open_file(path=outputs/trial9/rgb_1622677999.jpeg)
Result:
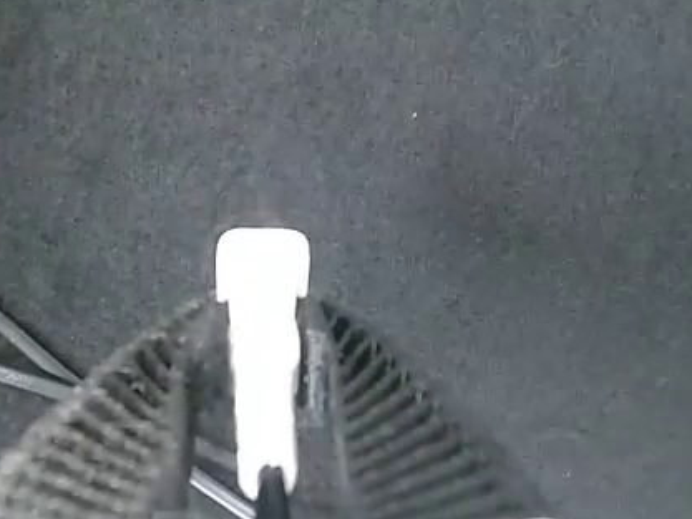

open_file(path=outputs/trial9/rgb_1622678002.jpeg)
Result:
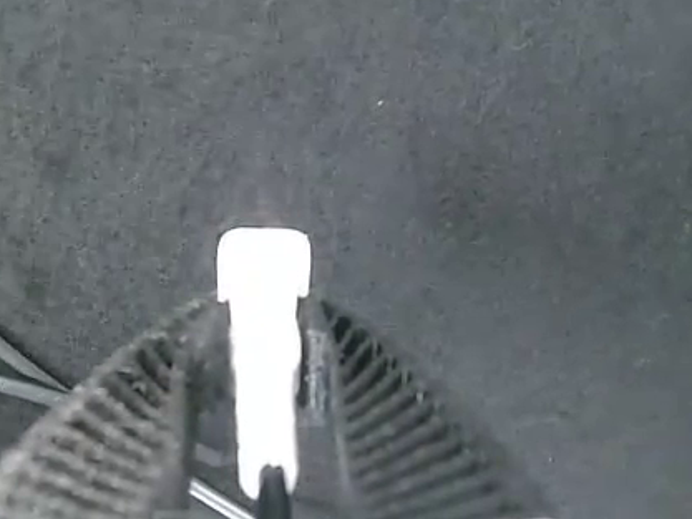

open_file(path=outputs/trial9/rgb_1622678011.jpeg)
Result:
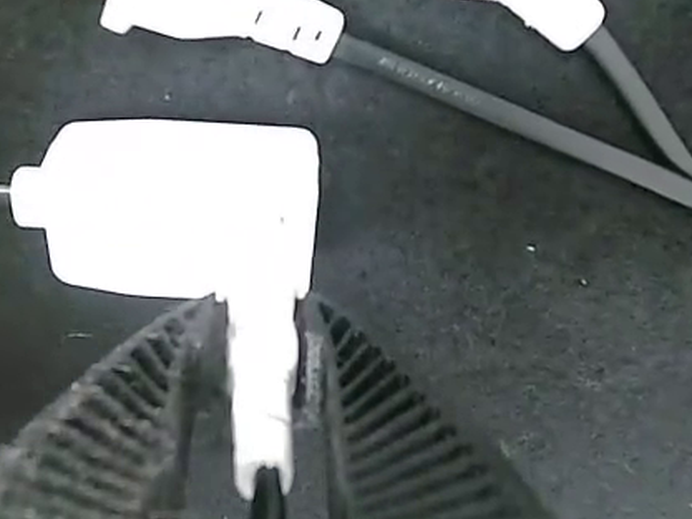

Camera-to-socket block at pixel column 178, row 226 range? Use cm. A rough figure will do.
Around 14 cm
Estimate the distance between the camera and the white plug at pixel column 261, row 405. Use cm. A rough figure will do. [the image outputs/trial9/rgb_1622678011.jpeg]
Around 12 cm
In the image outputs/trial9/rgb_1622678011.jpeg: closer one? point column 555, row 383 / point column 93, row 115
Point column 93, row 115
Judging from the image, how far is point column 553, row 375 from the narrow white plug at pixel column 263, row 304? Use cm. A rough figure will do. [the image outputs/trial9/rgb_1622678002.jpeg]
Around 11 cm
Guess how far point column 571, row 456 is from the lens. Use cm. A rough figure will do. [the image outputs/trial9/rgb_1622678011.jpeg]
Around 20 cm
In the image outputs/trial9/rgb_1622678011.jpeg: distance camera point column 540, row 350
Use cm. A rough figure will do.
Around 18 cm
